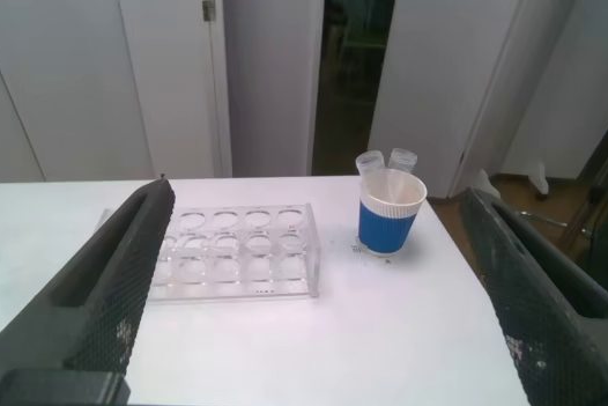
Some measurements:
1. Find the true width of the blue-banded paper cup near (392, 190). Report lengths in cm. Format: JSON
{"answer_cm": 6.3}
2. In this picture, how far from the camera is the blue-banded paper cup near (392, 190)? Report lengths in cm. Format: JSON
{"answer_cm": 45.9}
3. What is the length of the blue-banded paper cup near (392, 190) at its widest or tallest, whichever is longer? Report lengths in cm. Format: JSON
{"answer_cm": 10.4}
